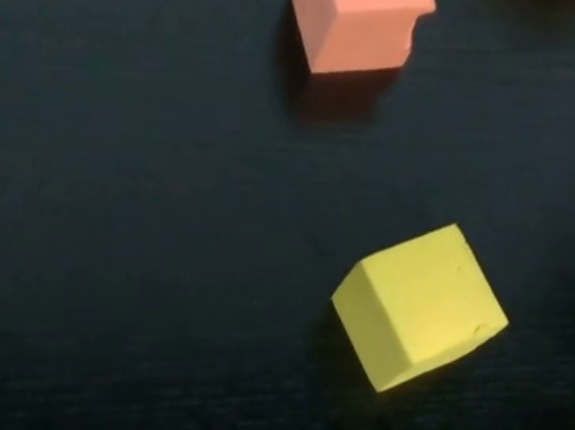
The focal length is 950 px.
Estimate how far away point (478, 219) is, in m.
0.352
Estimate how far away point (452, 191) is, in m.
0.353
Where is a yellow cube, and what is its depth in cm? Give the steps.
Position in the image: (415, 306)
Opposite edges: (350, 338), (482, 272)
Size in the image = sqrt((482 - 350)^2 + (338 - 272)^2) = 148 px
Actual size ≈ 4.8 cm
Distance from the camera = focal length * actual size / size in the image = 950 * 4.8 / 148 = 30.8 cm
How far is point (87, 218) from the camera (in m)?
0.311
